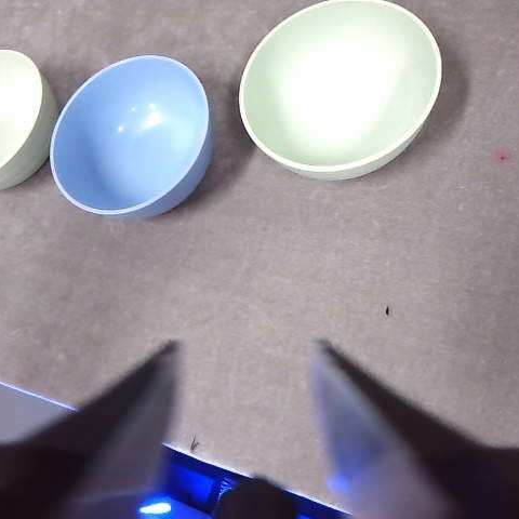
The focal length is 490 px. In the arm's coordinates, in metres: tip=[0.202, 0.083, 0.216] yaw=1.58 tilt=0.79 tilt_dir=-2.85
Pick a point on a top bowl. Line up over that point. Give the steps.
Top bowl: at (340, 85)
Spot straight below the gripper: (332, 413)
Offset right in the image ≈ 0.022 m
Offset up in the image ≈ 0.253 m
Image right, in the arm's axes = (cos(yaw), sin(yaw)) = (cos(1.58), sin(1.58)) = (-0.009, 1.000)
Image up, in the arm's axes = (-sin(yaw), cos(yaw)) = (-1.000, -0.009)
Move = offset right * image right + offset up * image up = 0.022 * (-0.009, 1.000) + 0.253 * (-1.000, -0.009) = (-0.253, 0.020) m
New position = tip + move = (0.202, 0.083) + (-0.253, 0.020) = (-0.051, 0.103) m
Length of the move = sqrt((-0.253)^2 + 0.020^2) = 0.254 m
Already lined up (within 0.02 m)? 0.254 >= 0.02, so no
